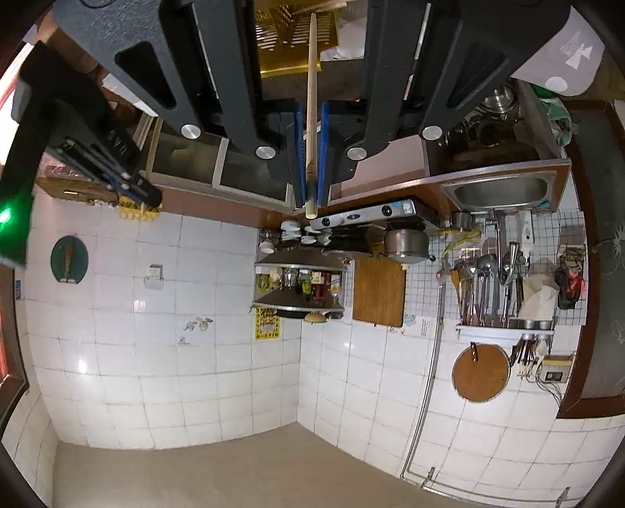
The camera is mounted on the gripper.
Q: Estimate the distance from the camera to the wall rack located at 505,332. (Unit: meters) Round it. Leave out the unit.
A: 0.91
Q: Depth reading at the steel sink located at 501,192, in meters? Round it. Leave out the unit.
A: 0.79
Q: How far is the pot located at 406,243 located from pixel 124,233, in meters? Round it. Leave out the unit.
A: 1.80
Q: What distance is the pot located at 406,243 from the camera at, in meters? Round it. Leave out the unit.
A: 1.14
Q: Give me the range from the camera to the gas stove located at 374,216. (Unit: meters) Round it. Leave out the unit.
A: 1.15
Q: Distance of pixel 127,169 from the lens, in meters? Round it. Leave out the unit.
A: 0.11
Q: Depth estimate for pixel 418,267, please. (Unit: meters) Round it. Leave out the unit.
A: 1.45
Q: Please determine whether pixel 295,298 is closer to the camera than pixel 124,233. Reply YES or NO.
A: NO.
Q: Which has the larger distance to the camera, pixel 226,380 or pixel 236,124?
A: pixel 226,380
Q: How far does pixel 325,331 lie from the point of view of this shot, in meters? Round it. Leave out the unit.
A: 2.05
